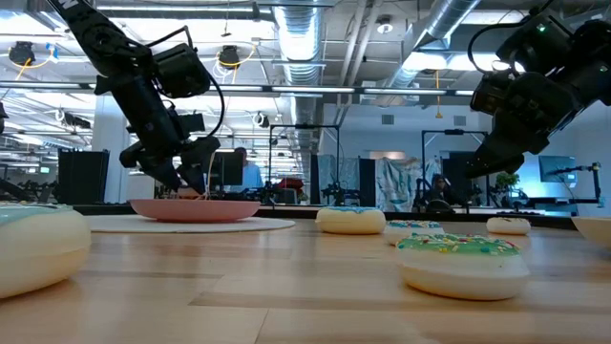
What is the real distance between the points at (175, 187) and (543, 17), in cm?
60.0
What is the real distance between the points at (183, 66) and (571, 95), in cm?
47.7
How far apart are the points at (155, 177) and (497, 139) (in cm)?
51.2
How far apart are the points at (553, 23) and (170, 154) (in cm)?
56.8
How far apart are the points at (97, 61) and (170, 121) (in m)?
0.118
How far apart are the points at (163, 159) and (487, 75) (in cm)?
51.0
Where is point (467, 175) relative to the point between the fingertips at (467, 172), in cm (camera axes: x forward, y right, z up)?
1.0, 0.5, -0.4
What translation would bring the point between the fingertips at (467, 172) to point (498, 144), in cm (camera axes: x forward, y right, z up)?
-2.4, 2.6, 3.4
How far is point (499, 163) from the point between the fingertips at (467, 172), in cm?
4.9
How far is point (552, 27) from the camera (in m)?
0.393
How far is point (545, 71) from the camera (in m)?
0.408
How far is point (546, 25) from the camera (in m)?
0.393
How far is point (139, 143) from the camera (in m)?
0.535
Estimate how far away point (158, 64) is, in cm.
45.5
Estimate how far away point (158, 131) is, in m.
0.465
